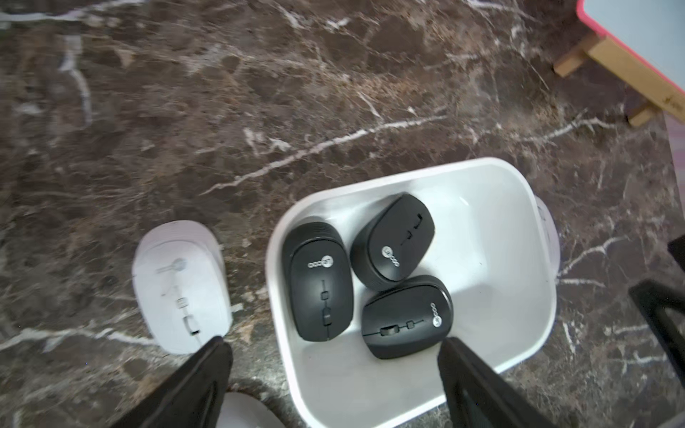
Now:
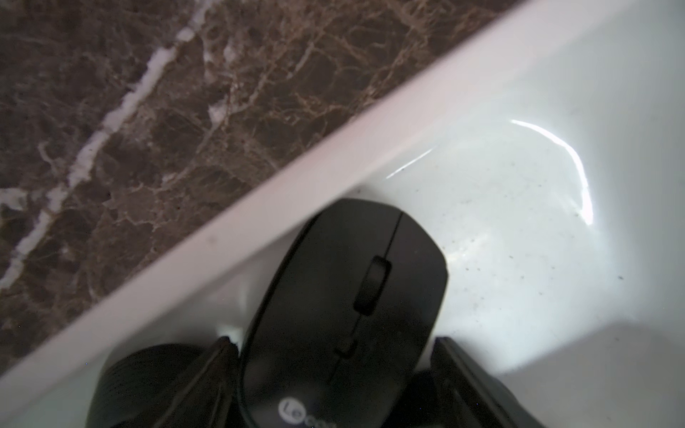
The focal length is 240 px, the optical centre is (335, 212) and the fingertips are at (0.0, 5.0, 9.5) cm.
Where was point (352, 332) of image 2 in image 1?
[407, 231]
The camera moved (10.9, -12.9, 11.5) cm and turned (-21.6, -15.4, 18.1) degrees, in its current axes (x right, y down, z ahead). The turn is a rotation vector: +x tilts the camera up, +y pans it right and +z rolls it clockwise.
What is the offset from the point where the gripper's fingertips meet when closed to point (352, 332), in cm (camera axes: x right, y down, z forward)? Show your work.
In image 1: (407, 231)
Lens distortion: small
Without the rotation = (407, 231) rotated by (21.6, 15.4, -18.1) degrees = (480, 95)
Shift in y = 95 − 332 = -237 px
Pixels from centre = 95 − 212 = -117 px
Depth = (focal length × move down − pixels from centre × move ahead) / shift = (240 × (-12.9) − (-117) × 11.5) / (-237) = (-3096 − (-1345.5)) / (-237) = -1750.5 / (-237) = 7.4 cm
Right of the camera ≈ 0.5 cm
Down from the camera ≈ 3.4 cm
From the fingertips = (right, down, depth) − fingertips = (0.5, 3.4, 7.4) − (0.0, 5.0, 9.5) = (0.5, -1.6, -2.1) cm
Between the fingers? no
